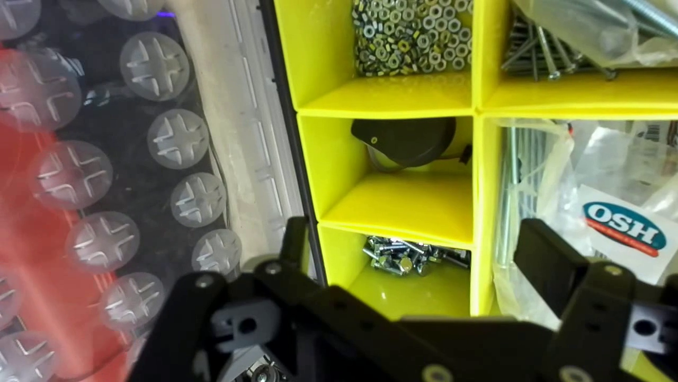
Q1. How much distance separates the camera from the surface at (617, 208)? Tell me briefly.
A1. Depth: 21.6 cm.

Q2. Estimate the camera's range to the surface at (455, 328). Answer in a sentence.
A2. That's 9.4 cm.

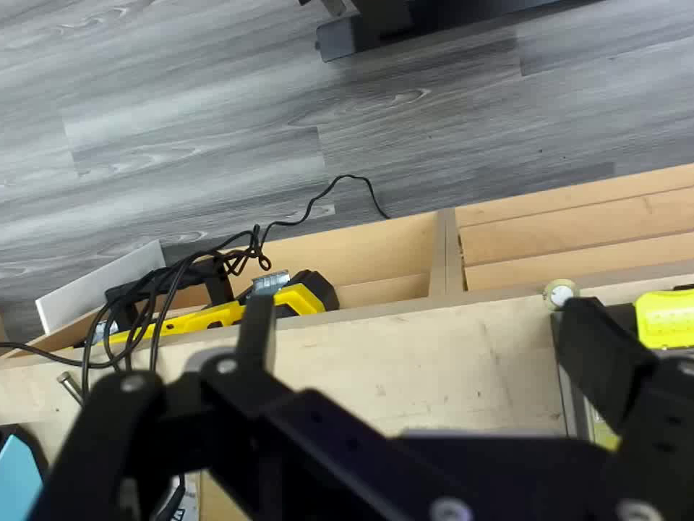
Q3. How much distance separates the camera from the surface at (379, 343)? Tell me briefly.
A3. Depth: 45.1 cm.

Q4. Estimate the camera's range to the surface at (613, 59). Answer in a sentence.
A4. That's 120.6 cm.

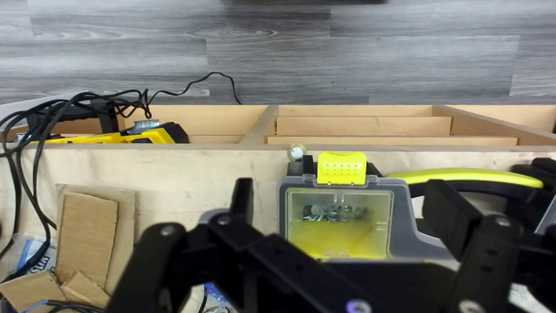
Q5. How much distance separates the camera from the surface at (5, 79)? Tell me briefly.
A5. Depth: 136.0 cm.

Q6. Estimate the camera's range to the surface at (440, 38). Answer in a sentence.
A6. That's 126.8 cm.

